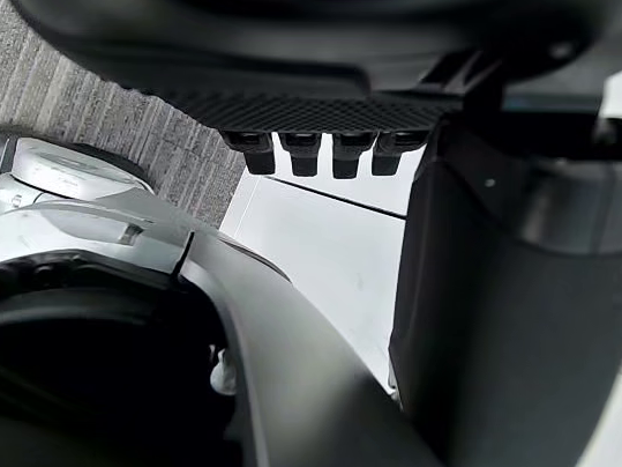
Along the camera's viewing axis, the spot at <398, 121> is seven centimetres out.
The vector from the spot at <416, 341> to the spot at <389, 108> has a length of four centimetres.
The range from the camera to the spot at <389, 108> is seven centimetres.
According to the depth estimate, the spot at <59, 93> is fifty-four centimetres from the camera.
